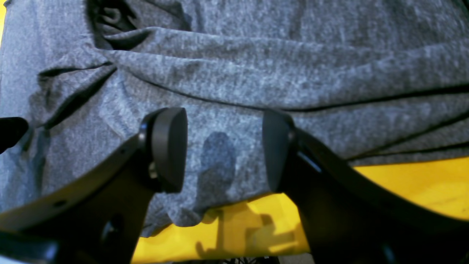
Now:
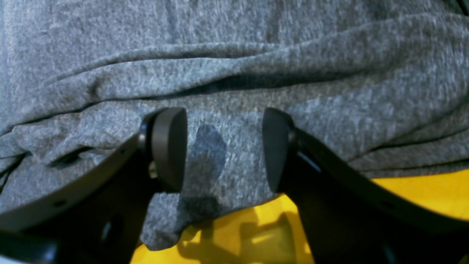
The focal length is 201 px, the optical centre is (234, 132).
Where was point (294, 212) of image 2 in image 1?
hidden
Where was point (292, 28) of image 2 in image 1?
[314, 24]
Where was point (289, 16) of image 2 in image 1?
[311, 14]
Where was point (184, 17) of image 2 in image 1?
[212, 18]
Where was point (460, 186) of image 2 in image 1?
out of view
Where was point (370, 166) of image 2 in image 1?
[391, 154]
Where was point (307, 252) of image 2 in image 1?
hidden
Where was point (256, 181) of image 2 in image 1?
hidden
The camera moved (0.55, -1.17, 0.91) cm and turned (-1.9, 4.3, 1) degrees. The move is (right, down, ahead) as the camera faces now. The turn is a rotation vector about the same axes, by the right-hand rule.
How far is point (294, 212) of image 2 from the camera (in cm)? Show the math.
Match in image 1: hidden, so can't triangulate
Estimated depth: about 12.9 cm
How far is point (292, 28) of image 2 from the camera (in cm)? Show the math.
Match in image 1: (314, 24)
Lens distortion: small
Corrected for the turn = (314, 24) rotated by (1.9, -4.3, -1) degrees = (296, 17)
Shift in y = 17 - 28 = -11 px
Pixels from centre = 17 - 132 = -115 px
Depth = (focal length * move down - pixels from centre * move ahead) / shift = (201 * (-1.17) - (-115) * 0.91) / (-11) = (-235.17 - (-104.65)) / (-11) = -130.52 / (-11) = 11.9 cm
